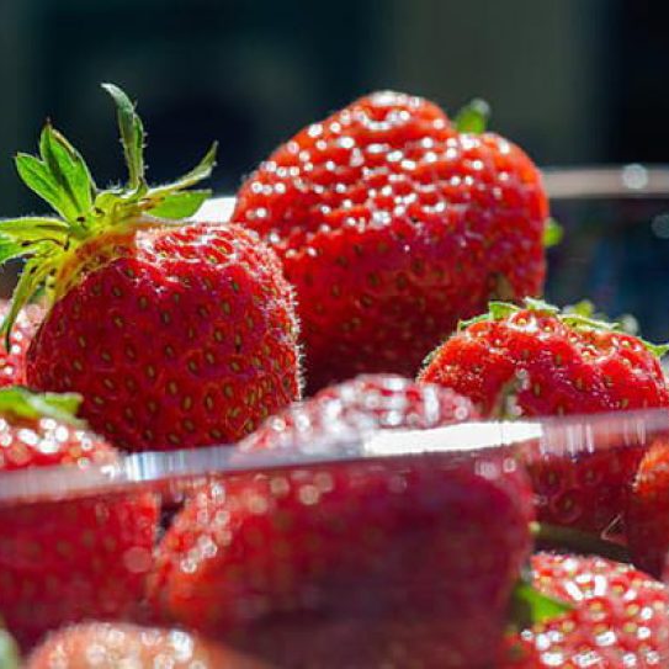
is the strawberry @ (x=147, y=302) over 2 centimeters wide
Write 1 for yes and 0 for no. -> 1
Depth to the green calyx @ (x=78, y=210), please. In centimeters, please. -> 31.2 centimeters
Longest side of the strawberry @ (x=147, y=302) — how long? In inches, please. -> 1.8 inches
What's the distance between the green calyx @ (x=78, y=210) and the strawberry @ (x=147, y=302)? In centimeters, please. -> 1.6 centimeters
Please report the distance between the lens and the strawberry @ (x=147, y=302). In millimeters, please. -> 305 millimeters
